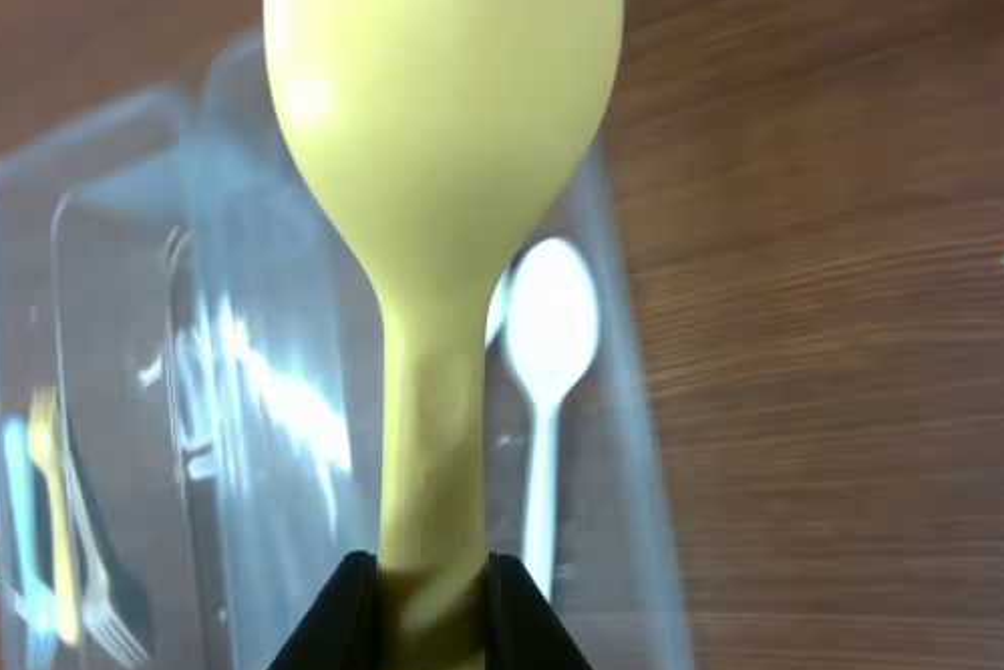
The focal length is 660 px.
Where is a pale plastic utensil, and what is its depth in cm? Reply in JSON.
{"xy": [550, 337], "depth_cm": 27.3}
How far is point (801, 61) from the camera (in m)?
0.246
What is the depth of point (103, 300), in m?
0.392
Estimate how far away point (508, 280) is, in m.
0.285
